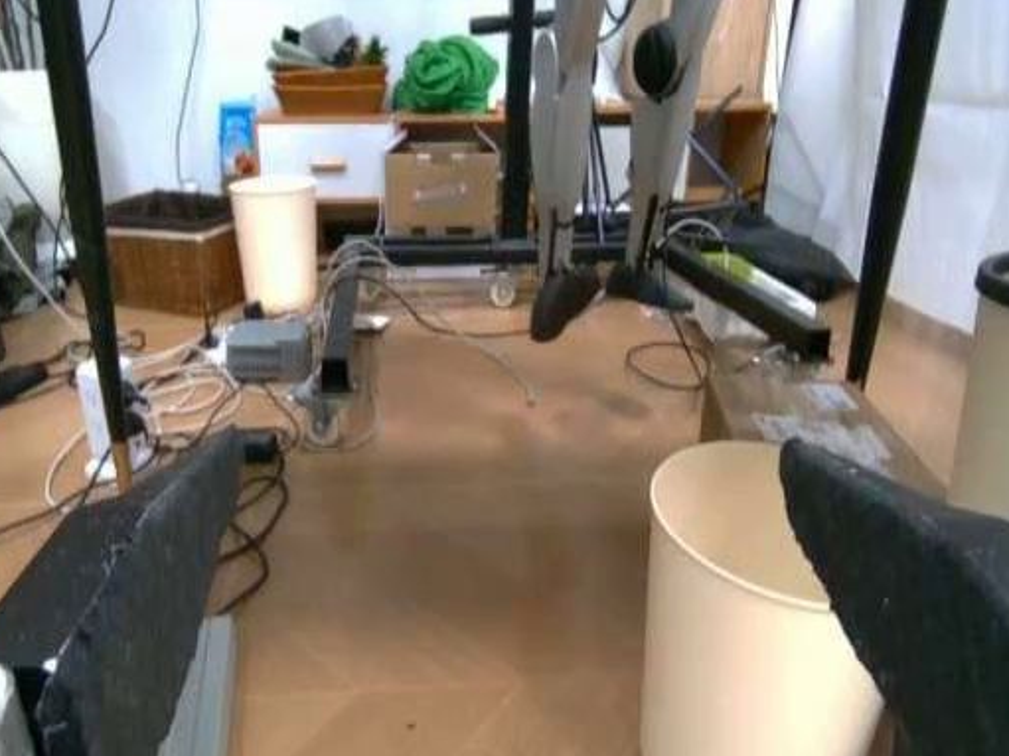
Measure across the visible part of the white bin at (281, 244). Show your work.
Physical size ≈ 20.6 cm
Edge pixels: (239, 246), (314, 244)
Size in pixels = sqrt((314 - 239)^2 + (246 - 244)^2) = 75 px
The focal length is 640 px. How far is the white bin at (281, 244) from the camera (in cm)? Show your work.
Depth = focal length * physical size / size in pixels = 640 * 20.6 / 75 = 175.8 cm
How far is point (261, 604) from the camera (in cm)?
88.3
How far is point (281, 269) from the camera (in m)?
1.776
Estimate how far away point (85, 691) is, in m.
0.061
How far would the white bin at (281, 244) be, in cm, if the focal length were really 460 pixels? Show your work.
Depth = focal length * physical size / size in pixels = 460 * 20.6 / 75 = 126.3 cm
